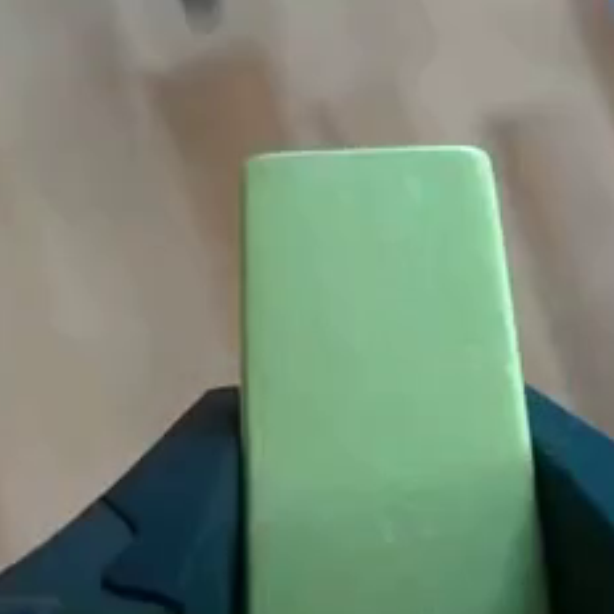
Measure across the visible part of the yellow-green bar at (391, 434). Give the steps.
Real size ≈ 2.9 cm
Edge pixels: (244, 437), (528, 432)
Apparent size = √((528 - 244)² + (437 - 432)²) = 284 px
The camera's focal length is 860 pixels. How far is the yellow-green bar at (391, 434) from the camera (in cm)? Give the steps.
Depth = focal length × real size / apparent size = 860 × 2.9 / 284 = 8.8 cm
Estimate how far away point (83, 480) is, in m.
0.25
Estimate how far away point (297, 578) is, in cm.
8.2
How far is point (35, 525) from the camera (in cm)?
24.3
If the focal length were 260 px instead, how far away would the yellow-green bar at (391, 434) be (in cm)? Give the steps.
Depth = focal length × real size / apparent size = 260 × 2.9 / 284 = 2.7 cm
